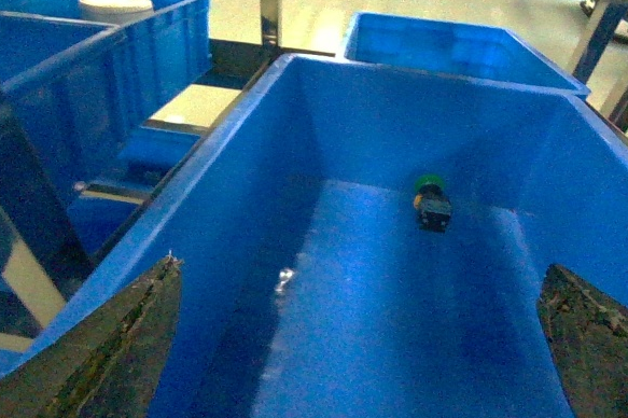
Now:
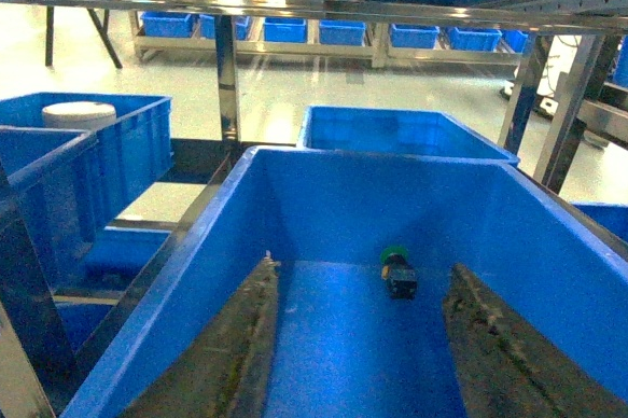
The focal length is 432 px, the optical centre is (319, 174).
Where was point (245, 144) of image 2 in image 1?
[282, 51]
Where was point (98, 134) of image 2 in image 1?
[128, 29]
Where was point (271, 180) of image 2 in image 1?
[305, 92]
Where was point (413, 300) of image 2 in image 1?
[443, 232]
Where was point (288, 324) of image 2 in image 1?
[309, 244]
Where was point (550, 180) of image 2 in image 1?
[621, 116]
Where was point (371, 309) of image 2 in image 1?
[397, 238]
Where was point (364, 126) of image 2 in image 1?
[416, 39]
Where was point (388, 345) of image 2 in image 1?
[410, 276]
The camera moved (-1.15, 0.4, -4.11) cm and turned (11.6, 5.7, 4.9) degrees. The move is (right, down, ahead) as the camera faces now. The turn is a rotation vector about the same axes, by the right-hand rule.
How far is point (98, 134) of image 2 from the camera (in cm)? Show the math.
In image 1: (128, 29)
Lens distortion: small
Corrected for the turn = (128, 29) rotated by (-11.6, -5.7, -4.9) degrees = (75, 135)
Shift in x = 75 - 98 = -23 px
Pixels from centre = 75 - 319 = -244 px
Depth = (focal length * move right - pixels from centre * move ahead) / shift = (432 * (-1.15) - (-244) * (-4.11)) / (-23) = (-496.8 - 1002.84) / (-23) = -1499.64 / (-23) = 65.2 cm
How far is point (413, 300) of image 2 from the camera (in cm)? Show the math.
In image 1: (443, 232)
Lens distortion: small
Corrected for the turn = (443, 232) rotated by (-11.6, -5.7, -4.9) degrees = (411, 313)
Shift in y = 313 - 300 = 13 px
Pixels from centre = 313 - 174 = 139 px
Depth = (focal length * move down - pixels from centre * move ahead) / shift = (432 * 0.4 - 139 * (-4.11)) / 13 = (172.8 - (-571.29)) / 13 = 744.09 / 13 = 57.2 cm
